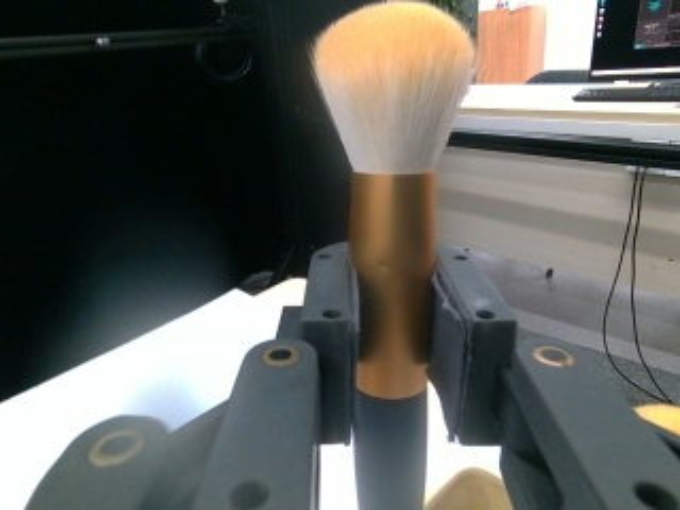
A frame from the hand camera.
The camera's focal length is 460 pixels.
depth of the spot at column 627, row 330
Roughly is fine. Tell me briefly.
5 feet.
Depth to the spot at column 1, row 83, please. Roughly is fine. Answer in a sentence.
It's 3 feet away.
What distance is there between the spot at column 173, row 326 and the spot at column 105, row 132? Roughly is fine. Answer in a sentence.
They're about 3 feet apart.
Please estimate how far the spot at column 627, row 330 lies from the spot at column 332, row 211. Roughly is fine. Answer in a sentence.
They're about 3 feet apart.
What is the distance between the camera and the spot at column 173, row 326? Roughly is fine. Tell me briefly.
Estimated at 2 feet.
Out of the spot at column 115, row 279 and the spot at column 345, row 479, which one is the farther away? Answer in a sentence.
It would be the spot at column 115, row 279.
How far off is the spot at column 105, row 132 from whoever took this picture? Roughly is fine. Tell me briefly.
About 4 feet from the camera.
